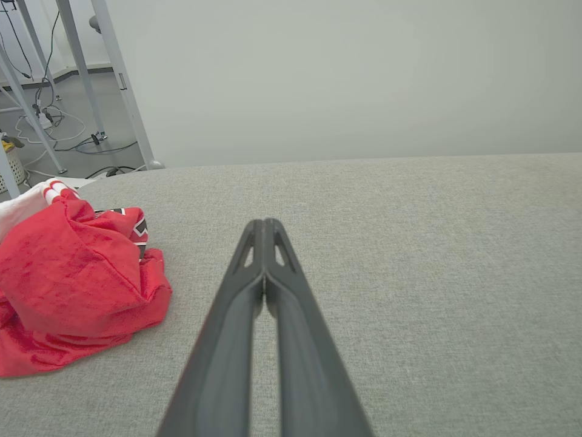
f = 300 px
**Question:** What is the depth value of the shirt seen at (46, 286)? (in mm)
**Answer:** Close to 168 millimetres.

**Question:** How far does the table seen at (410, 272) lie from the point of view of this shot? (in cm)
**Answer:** About 28.1 centimetres.

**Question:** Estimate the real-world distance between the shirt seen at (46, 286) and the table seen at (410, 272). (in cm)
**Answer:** About 28.4 centimetres.

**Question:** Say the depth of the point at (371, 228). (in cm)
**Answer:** It's about 32.4 centimetres away.

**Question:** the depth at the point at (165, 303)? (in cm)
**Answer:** Around 23.2 centimetres.

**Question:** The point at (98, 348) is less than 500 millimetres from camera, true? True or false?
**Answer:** True

